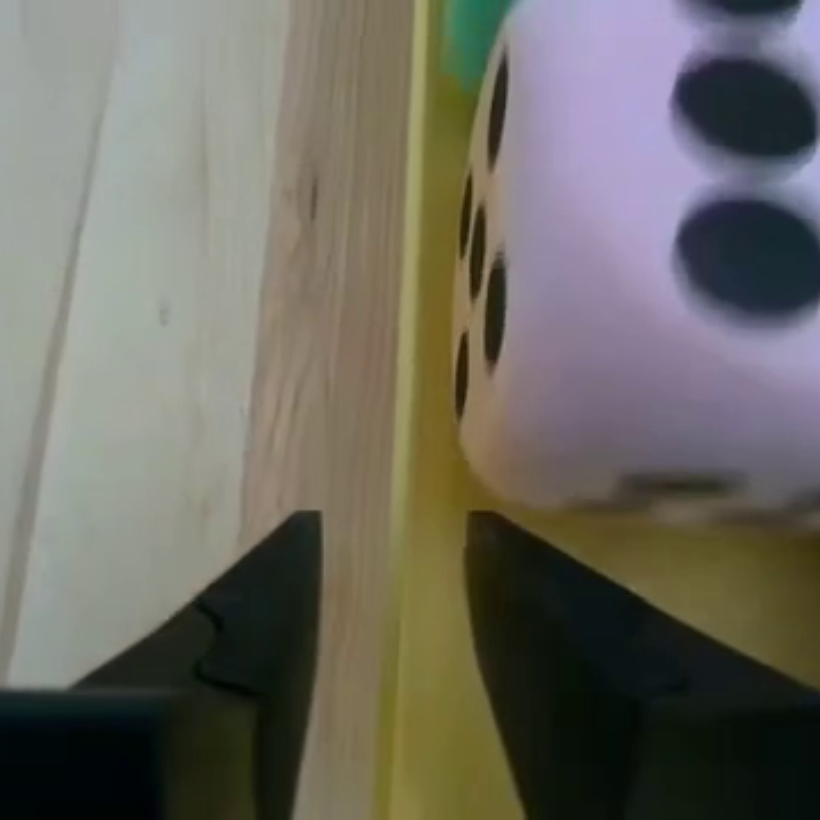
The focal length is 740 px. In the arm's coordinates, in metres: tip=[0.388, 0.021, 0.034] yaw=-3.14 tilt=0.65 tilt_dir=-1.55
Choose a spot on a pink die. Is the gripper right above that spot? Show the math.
Pink die: pixel (750, 345)
Spot straight below the gripper: (382, 564)
Gap right in the picture: about 0.035 m
Gap up in the picture: about 0.016 m
Picture right, in the arm's axes = (cos(yaw), sin(yaw)) = (cos(-3.14), sin(-3.14)) = (-1.000, -0.002)
Picture up, in the arm's axes = (-sin(yaw), cos(yaw)) = (0.002, -1.000)
Move = gap right * picture right + gap up * picture up = 0.035 * (-1.000, -0.002) + 0.016 * (0.002, -1.000) = (-0.035, -0.016) m
Target = tip + move = (0.388, 0.021) + (-0.035, -0.016) = (0.353, 0.005) m
Length of the move = sqrt((-0.035)^2 + (-0.016)^2) = 0.038 m
Lined up (within 0.02 m)? 0.038 >= 0.02, so no
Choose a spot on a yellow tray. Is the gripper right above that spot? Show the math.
Yellow tray: pixel (761, 588)
Spot straight below the gripper: (382, 564)
Gap right in the picture: about 0.077 m
Gap up in the picture: about -0.004 m
Picture right, in the arm's axes = (cos(yaw), sin(yaw)) = (cos(-3.14), sin(-3.14)) = (-1.000, -0.002)
Picture up, in the arm's axes = (-sin(yaw), cos(yaw)) = (0.002, -1.000)
Move = gap right * picture right + gap up * picture up = 0.077 * (-1.000, -0.002) + (-0.004) * (0.002, -1.000) = (-0.077, 0.004) m
Target = tip + move = (0.388, 0.021) + (-0.077, 0.004) = (0.311, 0.025) m
Length of the move = sqrt((-0.077)^2 + 0.004^2) = 0.077 m
Lined up (within 0.02 m)? 0.077 >= 0.02, so no
